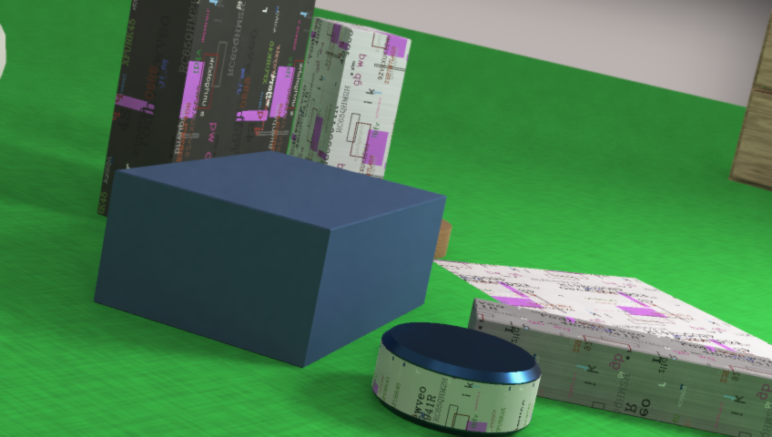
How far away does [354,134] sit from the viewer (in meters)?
1.10

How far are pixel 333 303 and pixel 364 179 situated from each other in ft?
0.56

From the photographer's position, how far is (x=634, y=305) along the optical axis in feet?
3.31

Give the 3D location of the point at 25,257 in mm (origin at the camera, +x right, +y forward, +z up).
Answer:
(-225, 787, -24)

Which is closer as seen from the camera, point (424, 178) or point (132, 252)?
point (132, 252)

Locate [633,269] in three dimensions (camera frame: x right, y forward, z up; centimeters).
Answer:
(22.7, 115.9, -4.7)

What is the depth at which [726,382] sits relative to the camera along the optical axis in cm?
71.0

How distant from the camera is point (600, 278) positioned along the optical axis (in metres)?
1.09

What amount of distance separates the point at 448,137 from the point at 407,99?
1.659 ft

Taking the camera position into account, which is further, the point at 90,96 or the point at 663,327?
the point at 90,96

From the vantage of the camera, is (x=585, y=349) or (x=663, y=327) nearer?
(x=585, y=349)

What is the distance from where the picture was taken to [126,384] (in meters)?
0.60

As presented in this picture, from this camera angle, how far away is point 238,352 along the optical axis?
68.5cm

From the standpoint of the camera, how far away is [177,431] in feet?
1.83

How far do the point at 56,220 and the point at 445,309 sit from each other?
11.14 inches

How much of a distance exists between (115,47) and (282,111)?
131.2 centimetres

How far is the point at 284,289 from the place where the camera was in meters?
0.68
